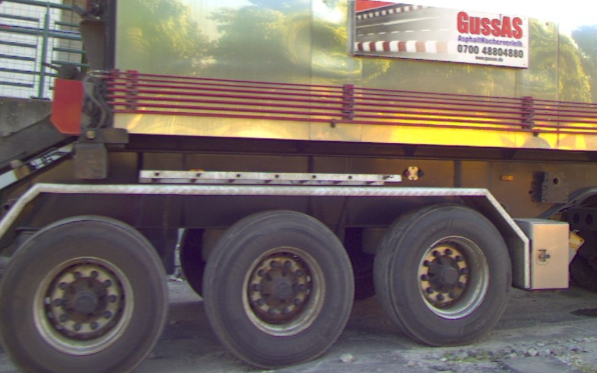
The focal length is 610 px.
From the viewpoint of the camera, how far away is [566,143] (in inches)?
200

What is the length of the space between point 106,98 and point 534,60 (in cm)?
342

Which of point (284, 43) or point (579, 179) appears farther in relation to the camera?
point (579, 179)

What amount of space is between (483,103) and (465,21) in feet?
2.09

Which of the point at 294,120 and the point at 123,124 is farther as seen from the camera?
the point at 294,120

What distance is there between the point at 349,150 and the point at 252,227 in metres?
1.36

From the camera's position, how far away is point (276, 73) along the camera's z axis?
4384 millimetres

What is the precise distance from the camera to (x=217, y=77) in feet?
13.9

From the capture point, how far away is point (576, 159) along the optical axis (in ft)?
18.4

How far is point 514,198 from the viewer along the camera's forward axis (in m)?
5.43

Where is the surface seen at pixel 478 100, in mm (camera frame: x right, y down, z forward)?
(1413, -645, 4772)

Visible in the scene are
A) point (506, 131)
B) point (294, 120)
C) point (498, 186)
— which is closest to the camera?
point (294, 120)

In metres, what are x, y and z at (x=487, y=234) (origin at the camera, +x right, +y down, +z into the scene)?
(1.47, 0.35, 4.80)

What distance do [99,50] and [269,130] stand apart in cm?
129

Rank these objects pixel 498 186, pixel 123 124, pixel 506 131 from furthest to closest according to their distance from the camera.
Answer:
pixel 498 186
pixel 506 131
pixel 123 124

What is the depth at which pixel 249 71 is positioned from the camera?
168 inches

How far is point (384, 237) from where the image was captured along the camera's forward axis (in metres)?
4.56

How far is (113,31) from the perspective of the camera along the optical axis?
4.08m

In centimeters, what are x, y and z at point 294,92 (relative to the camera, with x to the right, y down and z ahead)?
(-3, -66, 441)

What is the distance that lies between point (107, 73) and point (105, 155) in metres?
0.62

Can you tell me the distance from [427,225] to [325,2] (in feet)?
5.73

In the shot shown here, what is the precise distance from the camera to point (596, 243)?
266 inches

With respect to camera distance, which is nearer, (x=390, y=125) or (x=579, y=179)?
(x=390, y=125)
